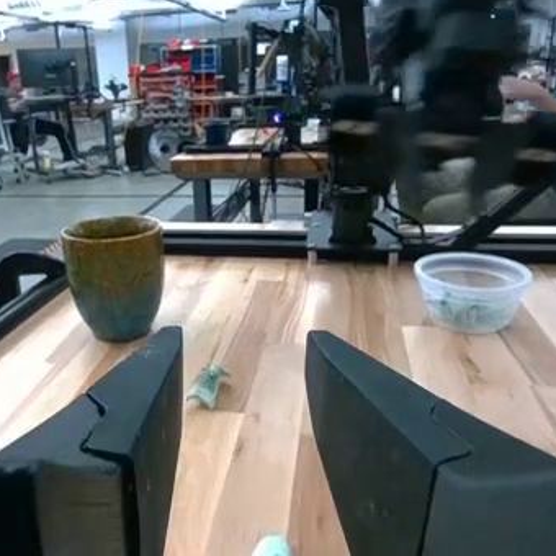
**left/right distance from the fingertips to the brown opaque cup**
left by 9.9 cm

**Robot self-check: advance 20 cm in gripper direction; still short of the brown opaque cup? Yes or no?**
yes

